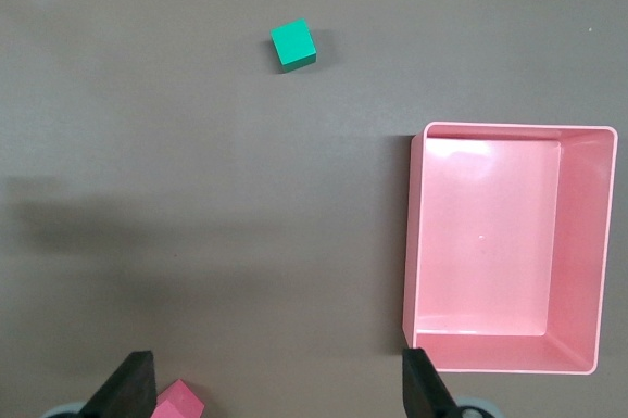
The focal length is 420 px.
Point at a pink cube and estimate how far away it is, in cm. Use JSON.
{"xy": [174, 416], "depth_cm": 58.4}
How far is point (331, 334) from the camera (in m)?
0.639
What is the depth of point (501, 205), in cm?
61.6
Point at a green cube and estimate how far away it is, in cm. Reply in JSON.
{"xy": [293, 46], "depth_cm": 55.2}
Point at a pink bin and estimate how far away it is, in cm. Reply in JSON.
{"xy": [409, 266], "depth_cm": 60.6}
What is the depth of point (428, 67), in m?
0.600
